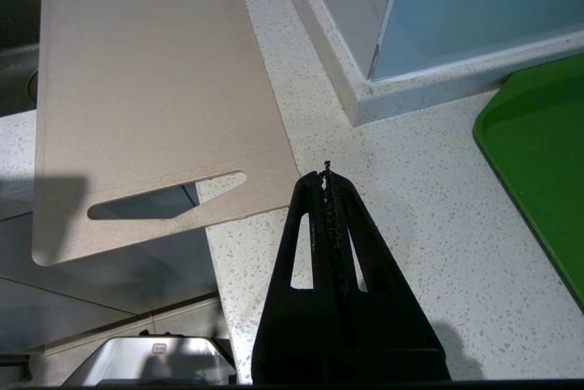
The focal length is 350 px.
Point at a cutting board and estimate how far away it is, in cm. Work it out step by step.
Pixel: (160, 119)
Endpoints: (37, 132), (285, 132)
Apparent span = 285 - 37 = 248 px
True span ≈ 24.9 cm
Depth = focal length × true span / apparent span = 350 × 24.9 / 248 = 35.1 cm
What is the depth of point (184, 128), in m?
0.351
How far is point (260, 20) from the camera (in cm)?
42.1
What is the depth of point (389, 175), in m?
0.332
